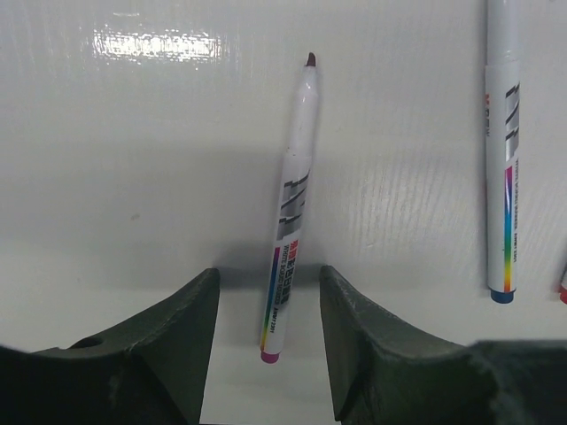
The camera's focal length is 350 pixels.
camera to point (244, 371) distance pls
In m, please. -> 0.17 metres
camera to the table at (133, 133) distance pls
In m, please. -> 0.12 metres
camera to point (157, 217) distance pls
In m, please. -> 0.14 metres
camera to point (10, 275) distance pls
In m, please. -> 0.15 metres
